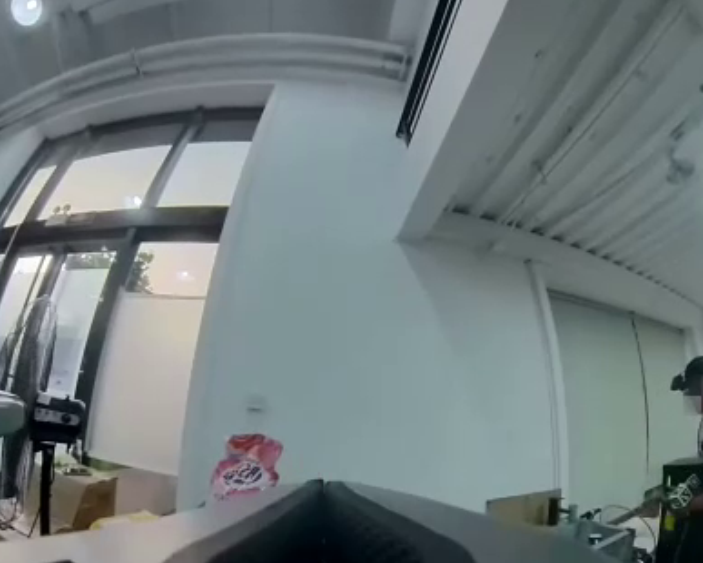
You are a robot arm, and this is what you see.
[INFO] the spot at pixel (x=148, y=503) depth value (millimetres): 1139
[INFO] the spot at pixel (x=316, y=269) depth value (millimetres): 1769
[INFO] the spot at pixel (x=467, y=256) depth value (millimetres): 2061
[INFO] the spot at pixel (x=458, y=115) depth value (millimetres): 1222
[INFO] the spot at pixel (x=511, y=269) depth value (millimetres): 2109
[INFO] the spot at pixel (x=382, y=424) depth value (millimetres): 1367
